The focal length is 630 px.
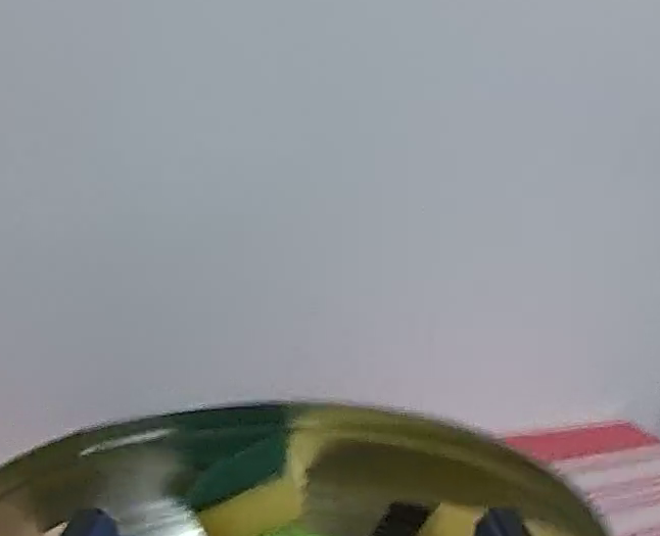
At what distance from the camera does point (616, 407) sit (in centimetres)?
49.7

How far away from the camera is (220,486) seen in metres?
0.306

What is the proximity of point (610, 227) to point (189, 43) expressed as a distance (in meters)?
0.345

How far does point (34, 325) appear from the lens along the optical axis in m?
0.381

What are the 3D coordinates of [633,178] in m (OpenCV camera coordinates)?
(0.250, -0.081, 0.472)

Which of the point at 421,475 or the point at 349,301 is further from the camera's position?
the point at 349,301

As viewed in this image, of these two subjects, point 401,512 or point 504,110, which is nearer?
point 401,512

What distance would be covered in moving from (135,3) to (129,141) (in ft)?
0.306

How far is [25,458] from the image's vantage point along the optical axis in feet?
0.874

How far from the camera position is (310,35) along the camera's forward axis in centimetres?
40.0

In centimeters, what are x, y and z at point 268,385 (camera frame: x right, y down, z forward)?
(-4.3, 8.1, 42.5)

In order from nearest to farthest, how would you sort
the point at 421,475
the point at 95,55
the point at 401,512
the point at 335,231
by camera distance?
the point at 401,512 < the point at 421,475 < the point at 95,55 < the point at 335,231

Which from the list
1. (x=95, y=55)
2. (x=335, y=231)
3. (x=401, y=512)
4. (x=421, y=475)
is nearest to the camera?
(x=401, y=512)

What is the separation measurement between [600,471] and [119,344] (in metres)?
0.346

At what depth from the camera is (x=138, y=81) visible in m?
0.378

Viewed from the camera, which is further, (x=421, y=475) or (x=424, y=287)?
(x=424, y=287)

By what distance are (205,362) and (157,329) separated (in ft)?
0.132

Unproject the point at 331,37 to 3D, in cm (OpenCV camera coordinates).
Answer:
(0.3, -15.7, 40.4)

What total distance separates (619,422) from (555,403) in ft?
0.223

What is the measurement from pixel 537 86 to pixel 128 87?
0.292 meters

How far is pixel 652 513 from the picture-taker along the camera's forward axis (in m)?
0.334

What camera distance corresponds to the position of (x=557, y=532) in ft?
0.777

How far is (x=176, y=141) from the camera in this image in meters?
0.389
